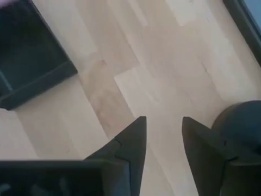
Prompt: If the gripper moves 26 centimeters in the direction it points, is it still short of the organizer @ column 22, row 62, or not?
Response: no

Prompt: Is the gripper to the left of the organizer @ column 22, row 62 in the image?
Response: no

